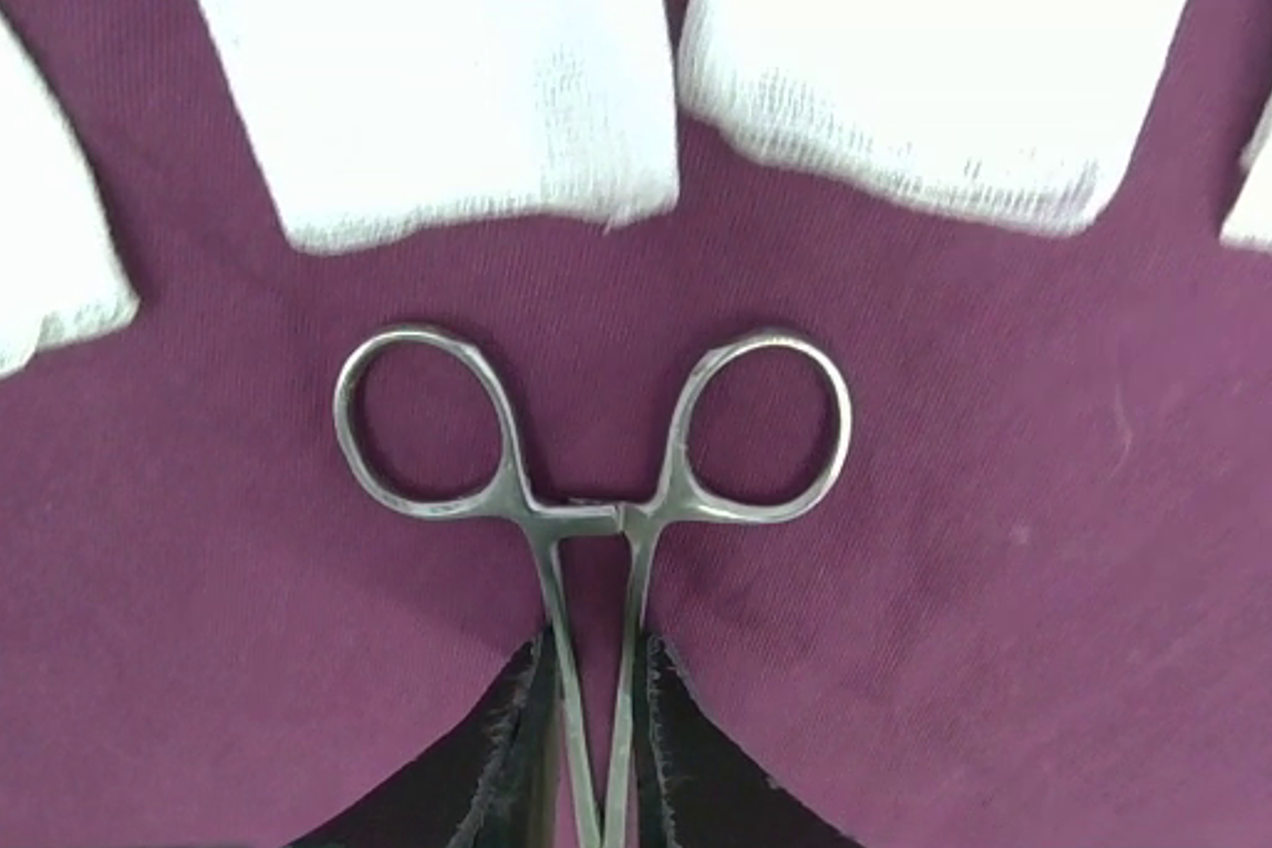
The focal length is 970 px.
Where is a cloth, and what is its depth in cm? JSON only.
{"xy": [450, 55], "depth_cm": 10.2}
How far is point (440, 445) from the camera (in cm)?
13.1
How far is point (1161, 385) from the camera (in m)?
0.127
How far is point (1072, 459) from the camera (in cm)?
13.3
